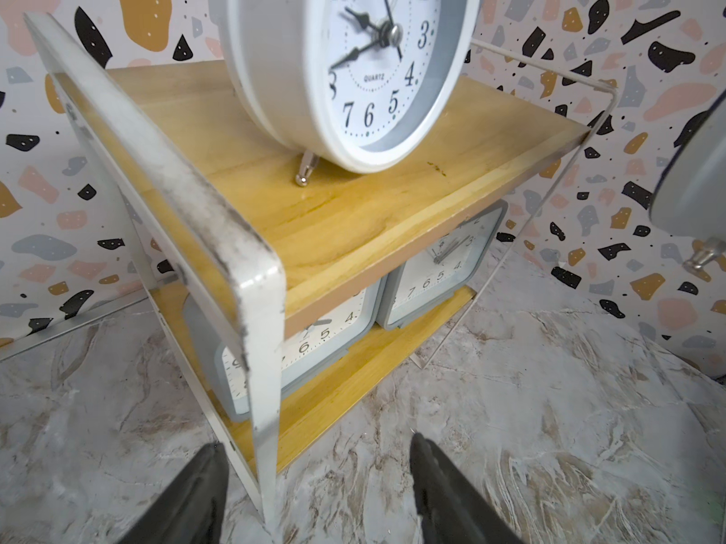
Q1. How far apart are the jaw tips and the clock at [423, 282], in inches?
A1. 8.7 inches

